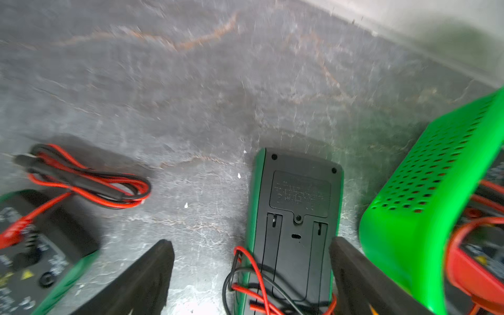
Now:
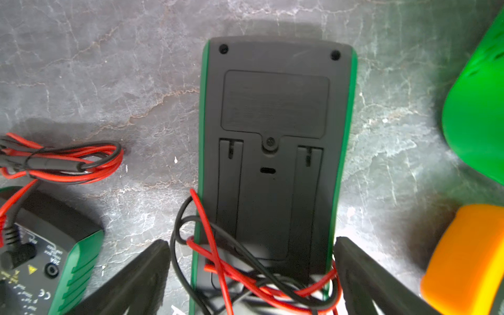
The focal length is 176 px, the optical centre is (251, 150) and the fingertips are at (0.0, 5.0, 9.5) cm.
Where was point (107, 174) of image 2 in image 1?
[134, 205]
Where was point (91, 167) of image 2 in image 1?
[128, 198]
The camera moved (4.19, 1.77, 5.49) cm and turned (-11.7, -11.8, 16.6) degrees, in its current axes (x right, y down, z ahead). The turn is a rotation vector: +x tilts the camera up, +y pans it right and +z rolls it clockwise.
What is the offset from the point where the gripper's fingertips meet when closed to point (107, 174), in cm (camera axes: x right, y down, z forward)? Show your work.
Same point in image 1: (134, 205)
Lens distortion: small
With the camera's turn undone = (134, 205) rotated by (11.7, 11.8, -16.6) degrees = (197, 186)
Disparity in x = 197 − 107 = 90 px
Pixels from centre = 197 − 251 = -54 px
Depth = (focal length × move right − pixels from centre × move ahead) / disparity = (176 × 4.19 − (-54) × 5.49) / 90 = (737.44 − (-296.46)) / 90 = 1033.9 / 90 = 11.5 cm
Right of the camera ≈ -9.4 cm
Down from the camera ≈ 1.4 cm
From the fingertips = (right, down, depth) − fingertips = (-9.4, 1.4, 11.5) − (0.0, 5.0, 9.5) = (-9.4, -3.6, 2.0) cm
Between the fingers? no
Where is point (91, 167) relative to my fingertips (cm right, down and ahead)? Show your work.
Same point in image 1: (128, 198)
Lens distortion: small
With the camera's turn undone = (128, 198) rotated by (11.7, 11.8, -16.6) degrees = (190, 182)
Disparity in x = 190 − 91 = 99 px
Pixels from centre = 190 − 251 = -61 px
Depth = (focal length × move right − pixels from centre × move ahead) / disparity = (176 × 4.19 − (-61) × 5.49) / 99 = (737.44 − (-334.89)) / 99 = 1072.33 / 99 = 10.8 cm
Right of the camera ≈ -9.9 cm
Down from the camera ≈ 0.9 cm
From the fingertips = (right, down, depth) − fingertips = (-9.9, 0.9, 10.8) − (0.0, 5.0, 9.5) = (-9.9, -4.1, 1.3) cm
Between the fingers? no
